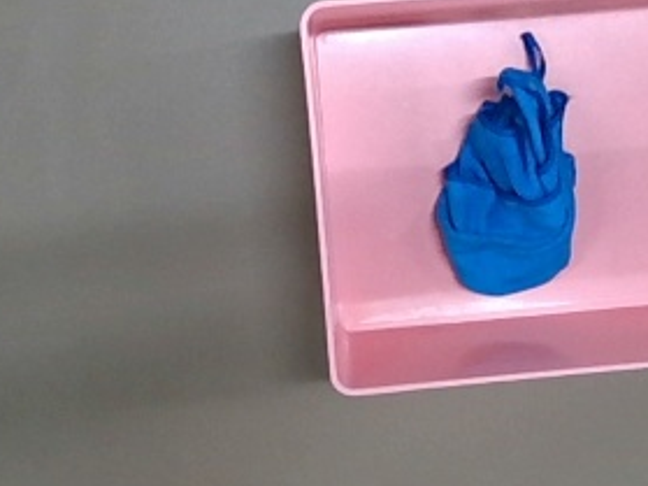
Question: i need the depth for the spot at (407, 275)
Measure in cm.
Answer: About 65.0cm

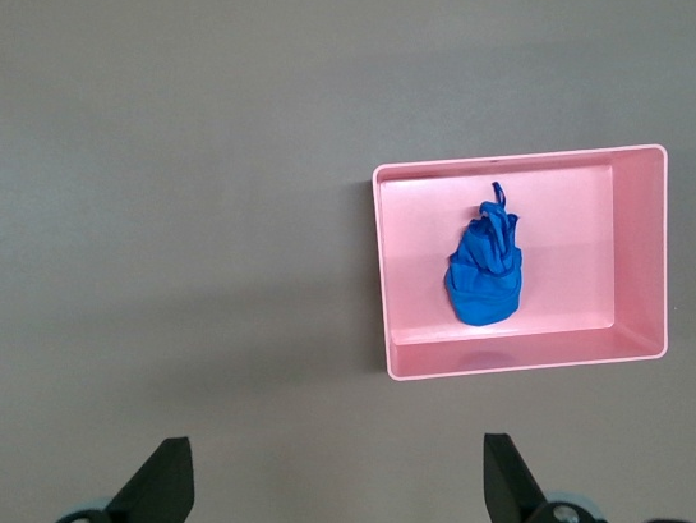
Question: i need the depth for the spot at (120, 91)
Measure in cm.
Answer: About 61.9cm

